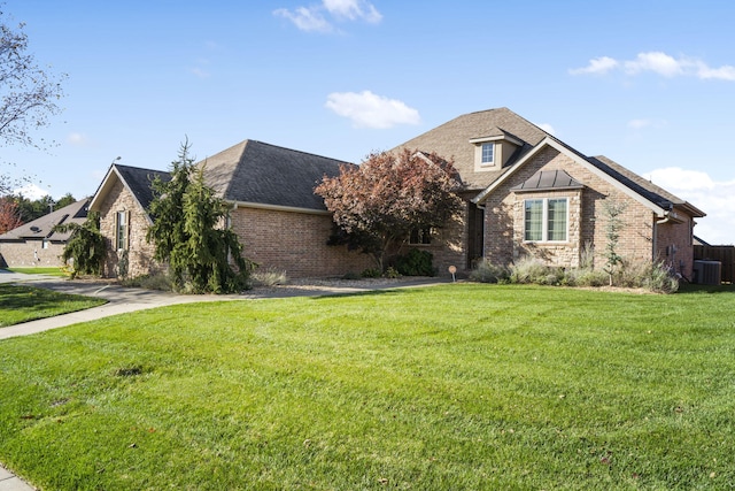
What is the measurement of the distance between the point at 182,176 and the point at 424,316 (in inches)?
407

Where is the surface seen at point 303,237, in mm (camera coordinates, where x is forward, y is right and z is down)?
(20656, -2689, -339)

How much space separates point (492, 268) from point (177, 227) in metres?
11.1

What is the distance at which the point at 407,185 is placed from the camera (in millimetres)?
18719

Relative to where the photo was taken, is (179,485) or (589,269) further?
(589,269)

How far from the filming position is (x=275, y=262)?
1938 centimetres

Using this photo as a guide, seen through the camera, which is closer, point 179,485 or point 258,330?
point 179,485

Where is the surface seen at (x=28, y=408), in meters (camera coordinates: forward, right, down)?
(5.56, -3.85, 1.85)

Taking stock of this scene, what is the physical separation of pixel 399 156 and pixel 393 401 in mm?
15887

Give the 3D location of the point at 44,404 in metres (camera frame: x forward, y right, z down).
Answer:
(5.66, -3.73, 1.83)

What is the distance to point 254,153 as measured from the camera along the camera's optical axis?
2178 centimetres

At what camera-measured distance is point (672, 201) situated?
18.5 metres

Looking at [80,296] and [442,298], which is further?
[80,296]

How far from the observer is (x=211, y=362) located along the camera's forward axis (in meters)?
6.71

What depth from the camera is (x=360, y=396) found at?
5250 millimetres

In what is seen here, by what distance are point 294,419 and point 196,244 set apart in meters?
10.8

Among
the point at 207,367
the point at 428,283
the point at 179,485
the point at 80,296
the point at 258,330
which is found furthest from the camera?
the point at 428,283

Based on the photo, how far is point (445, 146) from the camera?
2441cm

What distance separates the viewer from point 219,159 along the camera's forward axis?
22172 millimetres

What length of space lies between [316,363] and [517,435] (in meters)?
2.86

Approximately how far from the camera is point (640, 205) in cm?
1648

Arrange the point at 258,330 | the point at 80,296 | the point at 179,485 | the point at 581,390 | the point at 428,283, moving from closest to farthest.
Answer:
1. the point at 179,485
2. the point at 581,390
3. the point at 258,330
4. the point at 80,296
5. the point at 428,283

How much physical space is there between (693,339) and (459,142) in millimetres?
17997
